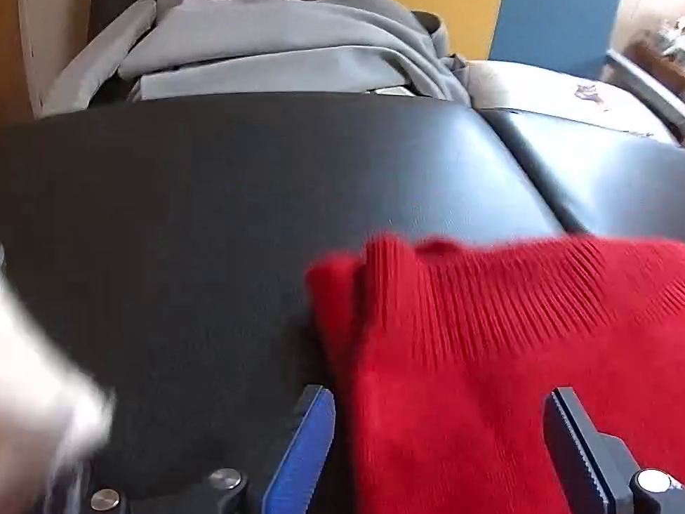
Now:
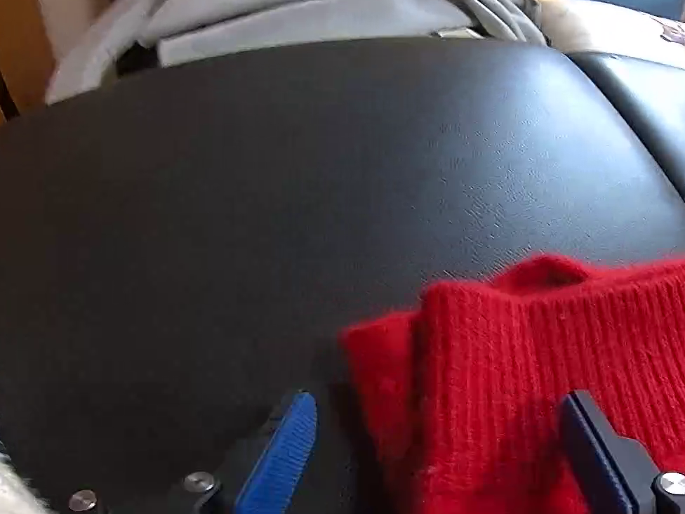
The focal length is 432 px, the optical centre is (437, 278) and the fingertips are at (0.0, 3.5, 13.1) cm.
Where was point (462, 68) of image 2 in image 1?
[389, 120]
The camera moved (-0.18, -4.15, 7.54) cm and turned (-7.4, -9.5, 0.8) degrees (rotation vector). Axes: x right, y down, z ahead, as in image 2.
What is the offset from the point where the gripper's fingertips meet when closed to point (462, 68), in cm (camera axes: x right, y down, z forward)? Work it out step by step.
Same point in image 1: (389, 120)
Lens distortion: too large to triangulate
Depth by eye: about 29.3 cm
Right of the camera: about 1.9 cm
Down from the camera: about -15.6 cm
From the fingertips = (right, down, depth) - fingertips = (1.9, -15.6, 29.3) - (0.0, 3.5, 13.1) = (1.9, -19.1, 16.2) cm
Between the fingers? no
